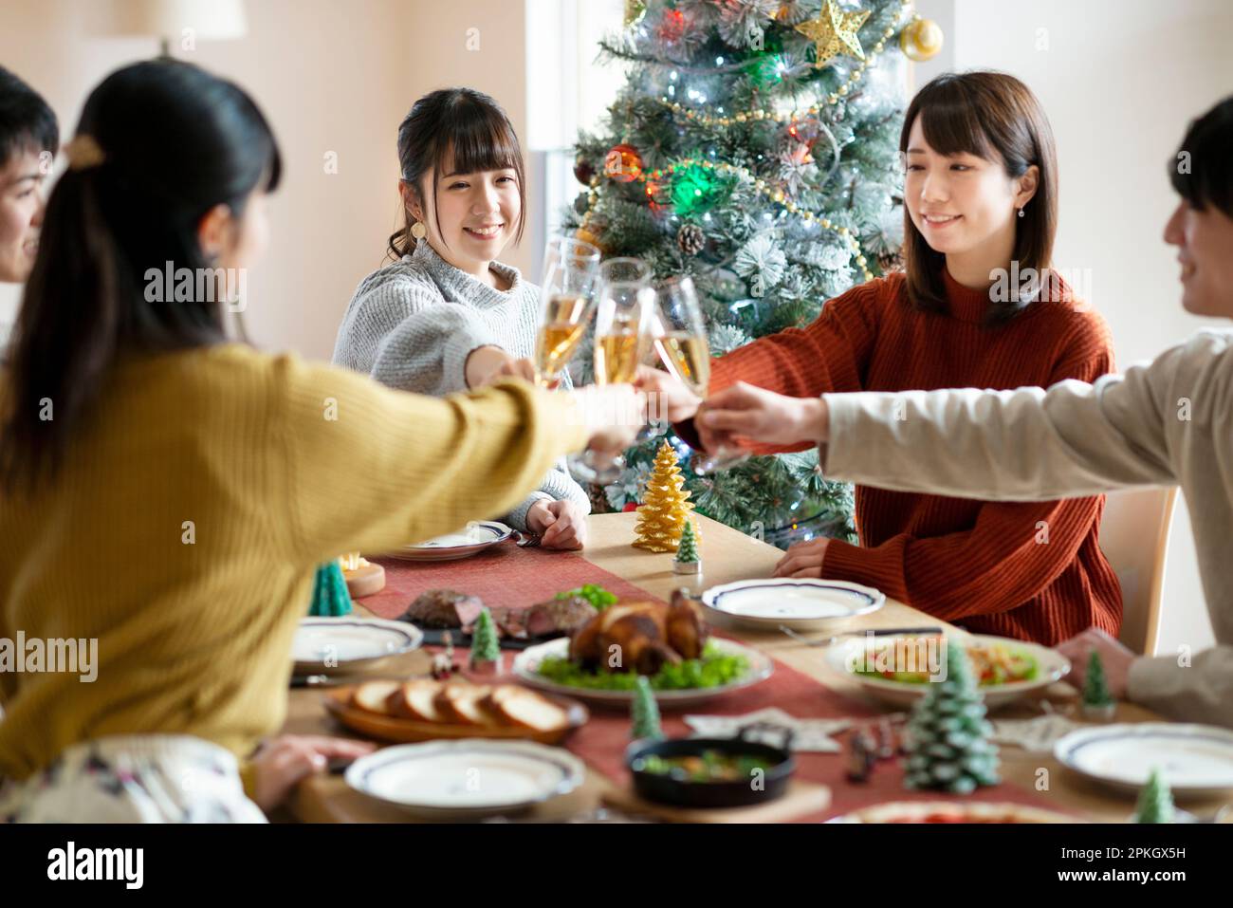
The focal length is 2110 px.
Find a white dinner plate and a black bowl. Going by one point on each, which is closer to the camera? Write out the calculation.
White dinner plate: at (625, 698), depth ≈ 221.2 cm
Black bowl: at (711, 788), depth ≈ 192.7 cm
Comparison: 192.7 < 221.2
Answer: black bowl
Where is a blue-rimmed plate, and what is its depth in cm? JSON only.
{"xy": [465, 776], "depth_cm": 202.1}
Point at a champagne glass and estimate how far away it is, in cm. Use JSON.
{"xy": [619, 344], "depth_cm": 236.9}
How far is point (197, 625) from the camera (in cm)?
195.7
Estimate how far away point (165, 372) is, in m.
1.96
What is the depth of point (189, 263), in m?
2.00
